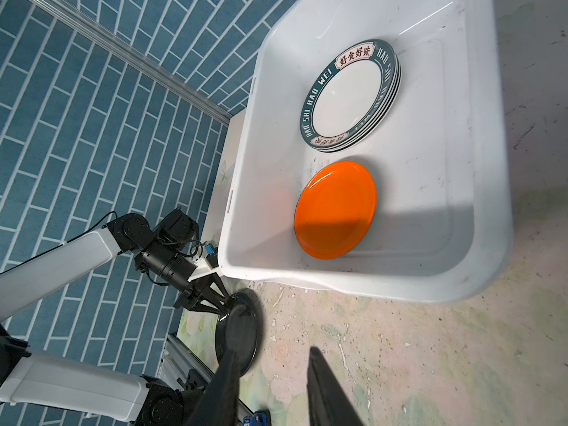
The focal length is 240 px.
left or right for the white plastic bin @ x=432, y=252
A. right B. left
Answer:
A.
Ignoring left-right and up-down, how far ahead of the fingers along the gripper's pointing direction is the white plastic bin?
A. 173 mm B. 96 mm
Answer:
A.
Advance the TCP 600 mm along its approach direction: would it remain short of the orange plate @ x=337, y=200?
A. No B. Yes
Answer:
A.
How far sideways must you move the gripper to be aligned with the orange plate?
A. right: 116 mm B. left: 116 mm
Answer:
A.
